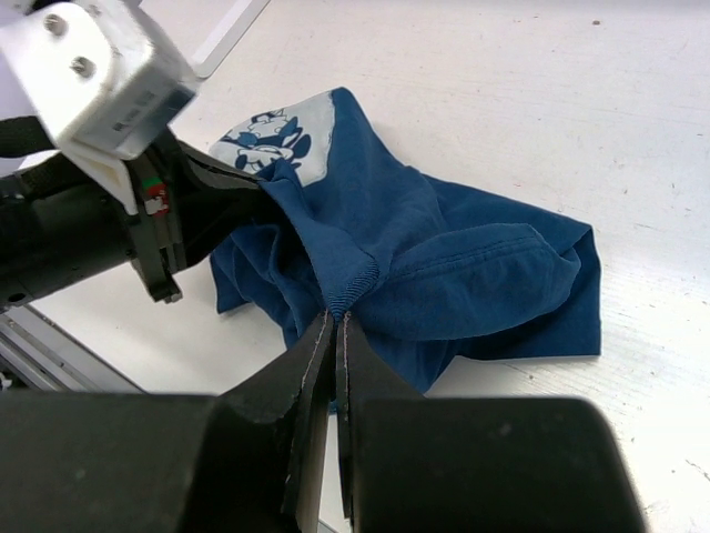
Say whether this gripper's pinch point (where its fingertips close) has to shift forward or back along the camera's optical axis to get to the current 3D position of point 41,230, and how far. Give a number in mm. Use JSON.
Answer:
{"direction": "forward", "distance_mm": 36}

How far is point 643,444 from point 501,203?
0.608 ft

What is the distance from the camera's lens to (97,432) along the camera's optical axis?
0.033 m

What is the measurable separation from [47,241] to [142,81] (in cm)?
9.6

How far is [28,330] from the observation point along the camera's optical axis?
0.514 meters

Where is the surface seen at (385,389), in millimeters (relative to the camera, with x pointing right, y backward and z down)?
(6, -83, 22)

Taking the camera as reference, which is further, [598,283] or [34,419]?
[598,283]

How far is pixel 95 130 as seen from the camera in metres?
0.141

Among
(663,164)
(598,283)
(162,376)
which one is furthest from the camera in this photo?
(162,376)

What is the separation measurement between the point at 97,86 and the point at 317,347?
0.105 metres

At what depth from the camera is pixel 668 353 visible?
0.277 m

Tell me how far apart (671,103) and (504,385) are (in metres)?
0.261

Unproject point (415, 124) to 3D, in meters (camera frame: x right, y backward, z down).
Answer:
(0.058, -0.422, -0.144)

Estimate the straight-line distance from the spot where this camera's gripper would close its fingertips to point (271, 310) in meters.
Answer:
0.204

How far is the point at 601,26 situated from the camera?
0.391m

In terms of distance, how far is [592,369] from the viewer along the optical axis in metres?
0.289

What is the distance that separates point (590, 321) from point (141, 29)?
0.965 ft

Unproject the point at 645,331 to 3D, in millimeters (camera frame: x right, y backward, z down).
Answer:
(193, -286, 39)

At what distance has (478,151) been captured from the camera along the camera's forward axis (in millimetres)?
385

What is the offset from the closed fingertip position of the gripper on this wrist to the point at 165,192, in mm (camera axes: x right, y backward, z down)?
(-77, -41, -52)

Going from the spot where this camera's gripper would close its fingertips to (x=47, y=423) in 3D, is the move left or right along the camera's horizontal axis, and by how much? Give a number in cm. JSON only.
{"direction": "left", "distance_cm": 1.8}

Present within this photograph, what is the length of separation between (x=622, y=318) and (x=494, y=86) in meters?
0.241

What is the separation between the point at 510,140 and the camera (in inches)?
14.89

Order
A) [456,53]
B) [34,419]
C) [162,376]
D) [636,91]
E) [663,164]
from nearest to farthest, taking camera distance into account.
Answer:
[34,419] < [663,164] < [636,91] < [162,376] < [456,53]

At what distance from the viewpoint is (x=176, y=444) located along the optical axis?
0.033 metres

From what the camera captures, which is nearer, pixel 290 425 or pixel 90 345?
pixel 290 425
